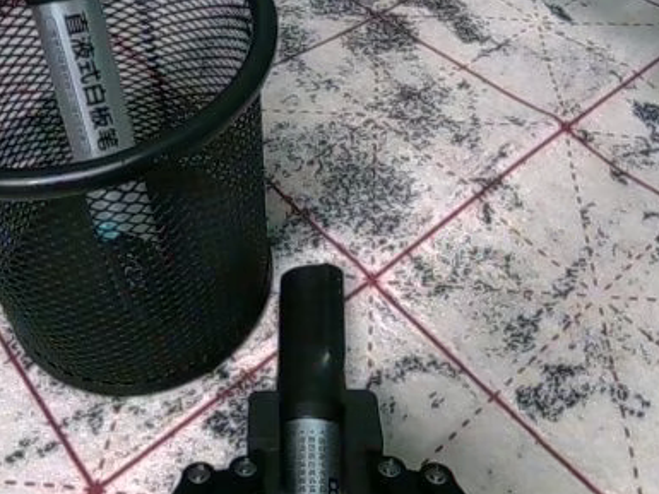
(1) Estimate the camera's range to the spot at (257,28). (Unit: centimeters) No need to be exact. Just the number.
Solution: 14
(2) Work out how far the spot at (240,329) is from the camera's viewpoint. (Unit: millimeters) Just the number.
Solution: 197
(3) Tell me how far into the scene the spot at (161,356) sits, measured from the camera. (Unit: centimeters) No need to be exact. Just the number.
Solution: 18
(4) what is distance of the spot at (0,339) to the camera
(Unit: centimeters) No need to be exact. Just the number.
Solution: 20
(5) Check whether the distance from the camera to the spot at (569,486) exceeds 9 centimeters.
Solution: yes
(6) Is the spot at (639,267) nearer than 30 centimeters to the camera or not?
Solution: yes
